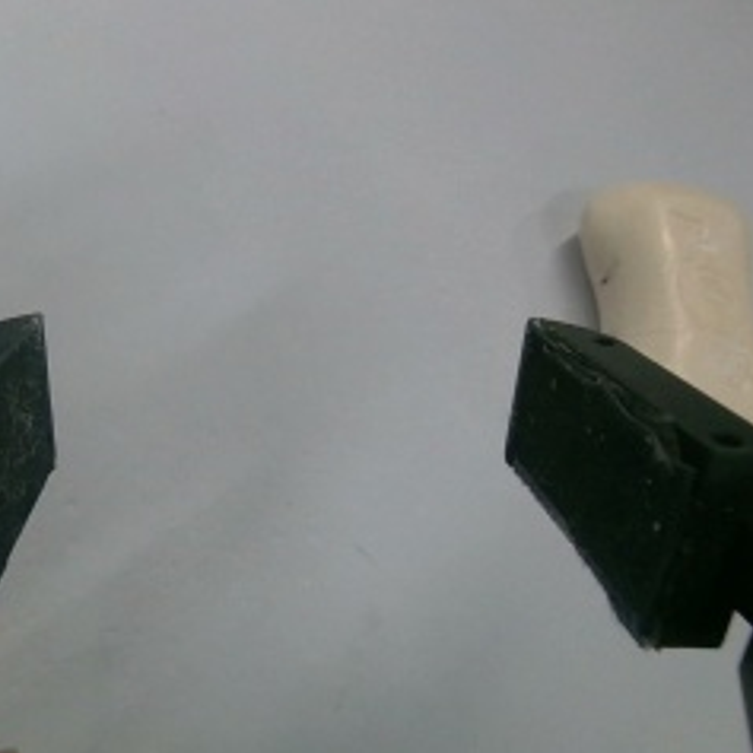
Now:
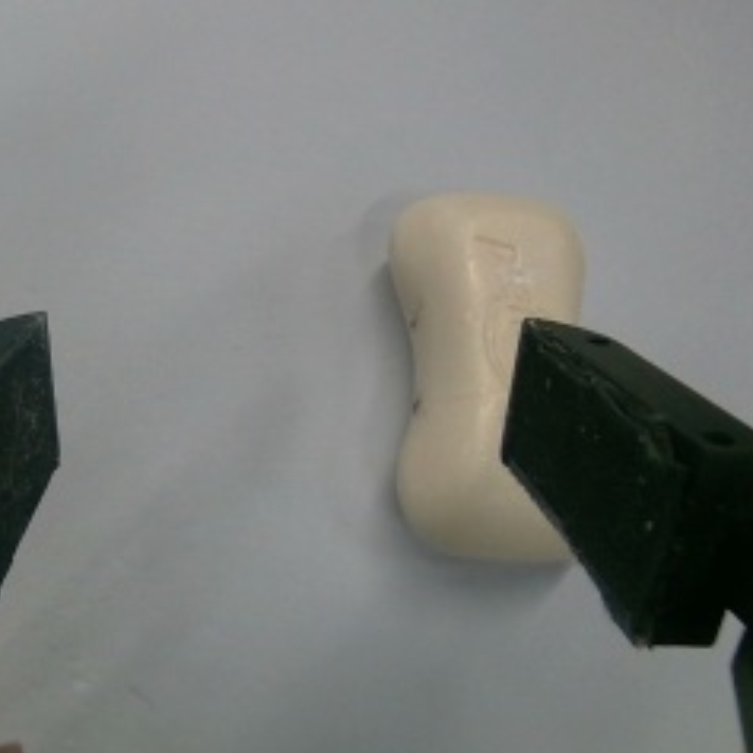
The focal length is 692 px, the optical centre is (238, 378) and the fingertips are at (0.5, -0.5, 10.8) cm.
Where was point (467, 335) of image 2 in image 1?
[663, 284]
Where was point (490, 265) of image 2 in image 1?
[681, 233]
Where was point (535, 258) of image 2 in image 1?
[719, 233]
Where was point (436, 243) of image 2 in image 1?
[633, 213]
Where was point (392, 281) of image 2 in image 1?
[581, 248]
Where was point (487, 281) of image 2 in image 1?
[679, 245]
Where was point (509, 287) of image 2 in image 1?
[698, 252]
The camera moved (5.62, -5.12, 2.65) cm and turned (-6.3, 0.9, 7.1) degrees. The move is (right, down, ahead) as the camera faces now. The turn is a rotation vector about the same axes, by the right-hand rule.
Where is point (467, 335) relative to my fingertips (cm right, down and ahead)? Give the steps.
Same point in image 1: (663, 284)
Lens distortion: small
With the camera's turn undone = (663, 284) rotated by (6.3, -0.9, -7.1) degrees = (639, 154)
Parallax in y = 154 - 335 = -181 px
Pixels from centre = 154 - 378 = -224 px
Depth = (focal length * move down - pixels from centre * move ahead) / parallax = (692 * (-5.12) - (-224) * 2.65) / (-181) = (-3543.04 - (-593.6)) / (-181) = -2949.44 / (-181) = 16.3 cm
Right of the camera = (x - centre x) * depth / focal length = (467 - 238) * 16.3 / 692 = 5.4 cm
Down from the camera = (y - centre y) * depth / focal length = (335 - 378) * 16.3 / 692 = -1.0 cm
From the fingertips = (right, down, depth) - fingertips = (5.4, -1.0, 16.3) - (0.5, -0.5, 10.8) = (4.9, -0.5, 5.5) cm
Is that point where the fingertips would close? no
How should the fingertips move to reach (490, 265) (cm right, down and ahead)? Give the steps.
Same point in image 1: (681, 233)
Lens distortion: small
With the camera's turn undone = (681, 233) rotated by (6.3, -0.9, -7.1) degrees = (654, 98)
Parallax in y = 98 - 265 = -167 px
Pixels from centre = 98 - 378 = -280 px
Depth = (focal length * move down - pixels from centre * move ahead) / parallax = (692 * (-5.12) - (-280) * 2.65) / (-167) = (-3543.04 - (-742)) / (-167) = -2801.04 / (-167) = 16.8 cm
Right of the camera = (x - centre x) * depth / focal length = (490 - 238) * 16.8 / 692 = 6.1 cm
Down from the camera = (y - centre y) * depth / focal length = (265 - 378) * 16.8 / 692 = -2.7 cm
From the fingertips = (right, down, depth) - fingertips = (6.1, -2.7, 16.8) - (0.5, -0.5, 10.8) = (5.6, -2.2, 6.0) cm
Is that point where the fingertips would close? no
